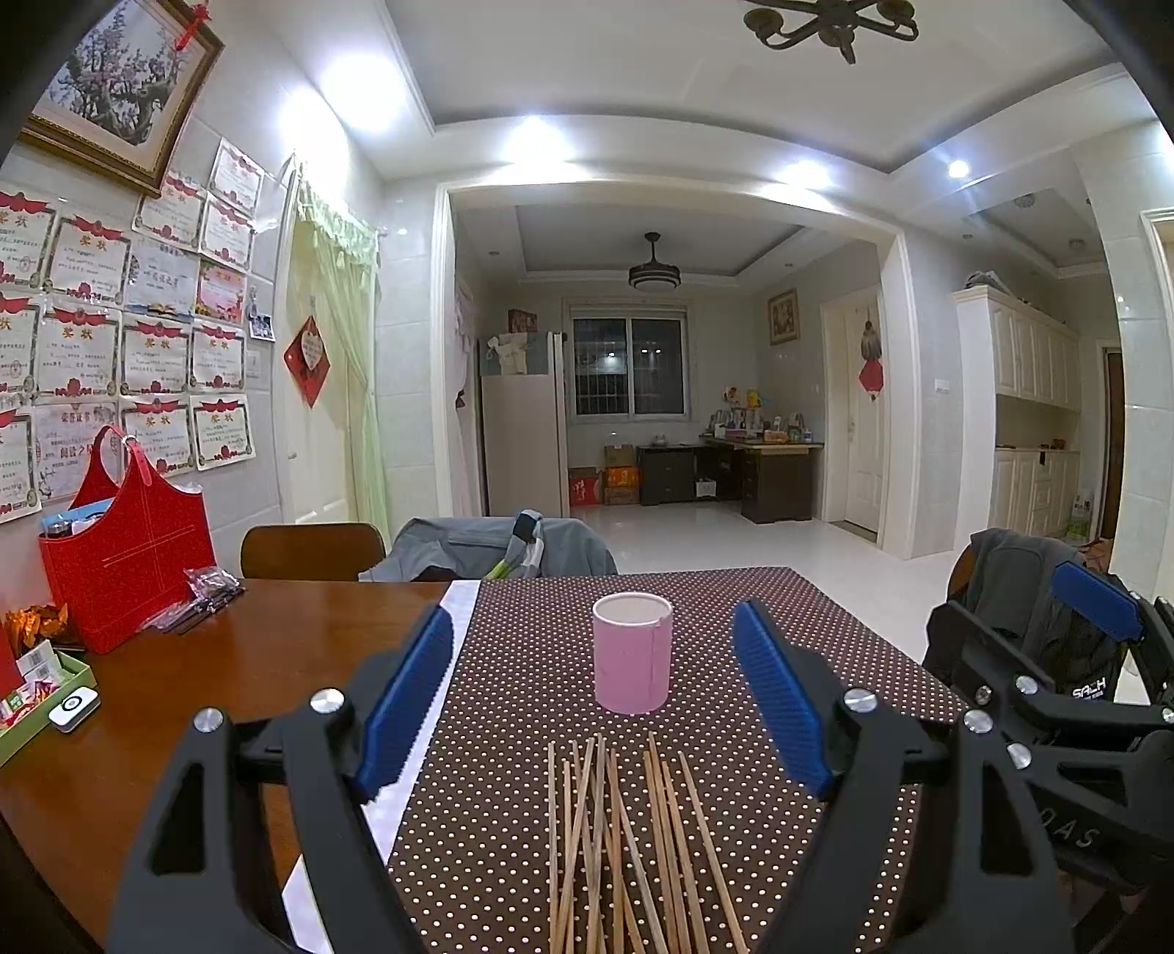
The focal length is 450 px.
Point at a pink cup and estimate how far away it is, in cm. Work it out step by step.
Location: (633, 652)
Edge pixels: (593, 653), (671, 653)
Size in the image = 671 - 593 = 78 px
Actual size: about 7.7 cm
Depth = focal length * actual size / size in the image = 450 * 7.7 / 78 = 44.4 cm
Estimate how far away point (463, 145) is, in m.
1.84
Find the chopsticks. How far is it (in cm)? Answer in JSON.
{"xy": [623, 845], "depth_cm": 25.4}
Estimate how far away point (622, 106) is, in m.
1.70
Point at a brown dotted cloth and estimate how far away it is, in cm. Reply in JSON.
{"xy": [811, 620], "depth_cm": 59.2}
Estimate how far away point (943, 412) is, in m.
2.52
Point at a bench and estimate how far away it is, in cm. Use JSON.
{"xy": [221, 659], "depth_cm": 45.3}
